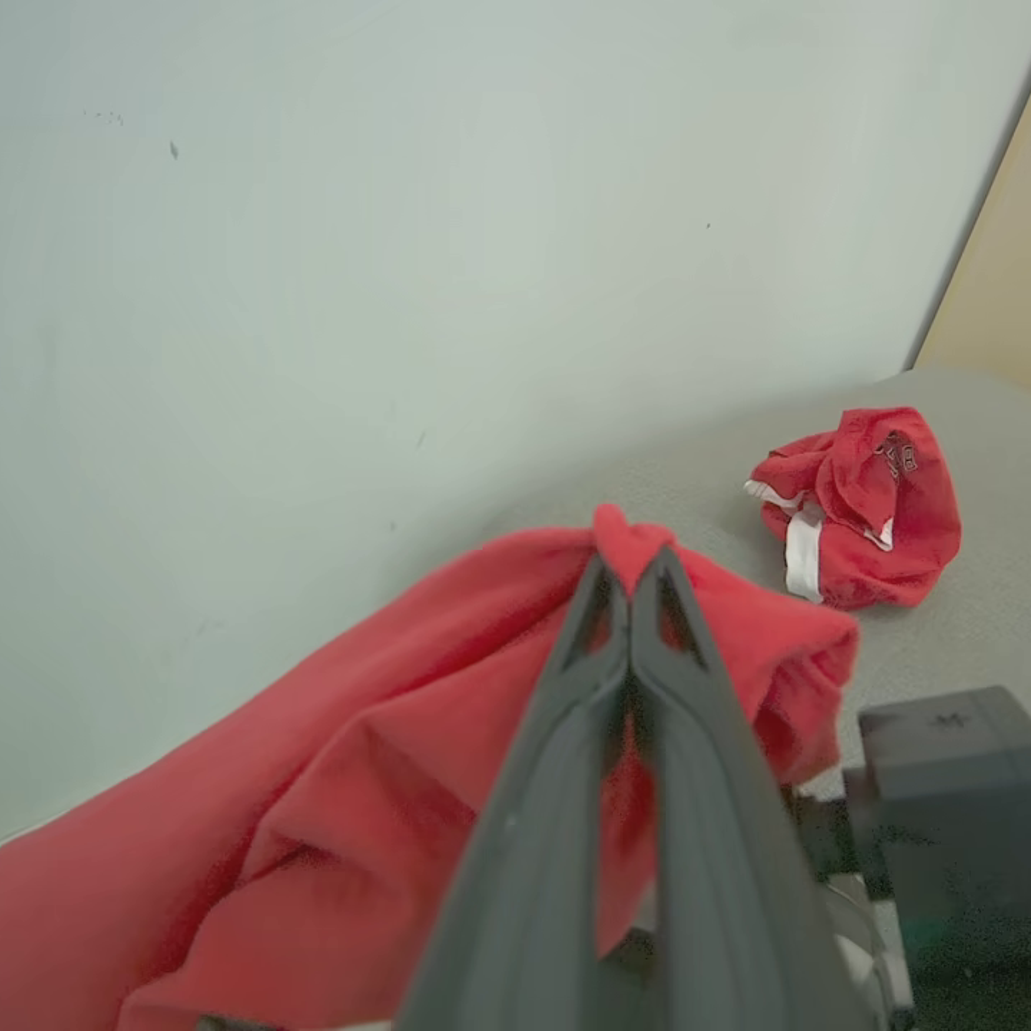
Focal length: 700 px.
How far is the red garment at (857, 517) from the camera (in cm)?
53.1
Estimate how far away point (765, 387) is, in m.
1.06
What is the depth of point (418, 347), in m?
0.59
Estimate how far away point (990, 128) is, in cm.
116.9
